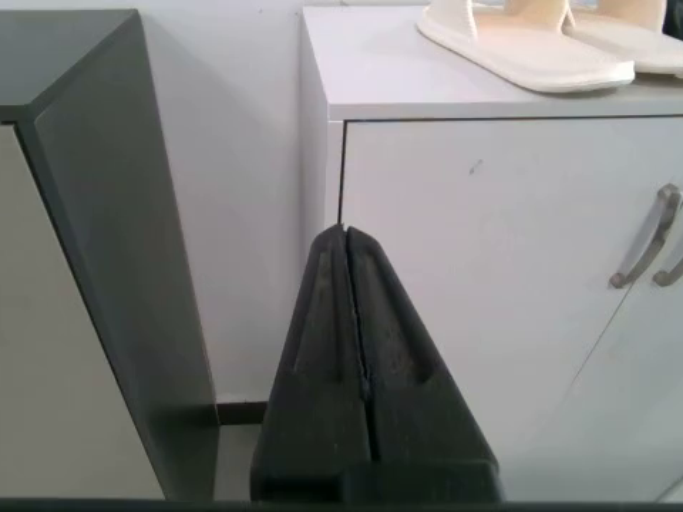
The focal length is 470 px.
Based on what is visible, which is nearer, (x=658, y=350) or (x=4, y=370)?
(x=4, y=370)

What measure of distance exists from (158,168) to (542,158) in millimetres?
350

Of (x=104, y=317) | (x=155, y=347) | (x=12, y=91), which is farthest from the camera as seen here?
(x=155, y=347)

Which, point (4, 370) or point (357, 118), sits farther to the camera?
point (4, 370)

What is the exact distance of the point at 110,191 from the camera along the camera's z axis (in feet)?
1.02

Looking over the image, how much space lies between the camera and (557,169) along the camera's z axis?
0.27 metres

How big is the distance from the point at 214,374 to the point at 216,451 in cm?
16.5

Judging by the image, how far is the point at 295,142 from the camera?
0.52 meters

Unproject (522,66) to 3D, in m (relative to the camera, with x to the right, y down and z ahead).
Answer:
(0.094, -0.099, 0.250)

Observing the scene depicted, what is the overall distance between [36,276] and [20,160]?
0.275 feet

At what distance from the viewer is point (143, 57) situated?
400mm

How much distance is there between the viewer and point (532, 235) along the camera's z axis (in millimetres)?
307

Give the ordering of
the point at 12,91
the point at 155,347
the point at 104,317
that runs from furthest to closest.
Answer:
the point at 155,347 > the point at 104,317 > the point at 12,91

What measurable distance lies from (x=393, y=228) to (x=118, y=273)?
0.661 ft

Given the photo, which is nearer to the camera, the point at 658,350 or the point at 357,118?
the point at 357,118

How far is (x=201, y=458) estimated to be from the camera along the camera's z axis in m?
0.70

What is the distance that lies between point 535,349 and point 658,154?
20.1 cm

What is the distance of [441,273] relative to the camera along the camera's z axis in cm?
32.1

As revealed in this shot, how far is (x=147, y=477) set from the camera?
49.4 centimetres

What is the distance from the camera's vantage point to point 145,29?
1.331 ft

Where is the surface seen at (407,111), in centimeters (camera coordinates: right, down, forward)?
(3.1, -7.0, 22.8)

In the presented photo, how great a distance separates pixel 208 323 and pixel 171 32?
44.6cm

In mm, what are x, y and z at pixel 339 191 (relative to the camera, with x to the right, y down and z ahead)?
(-2, -35, 253)
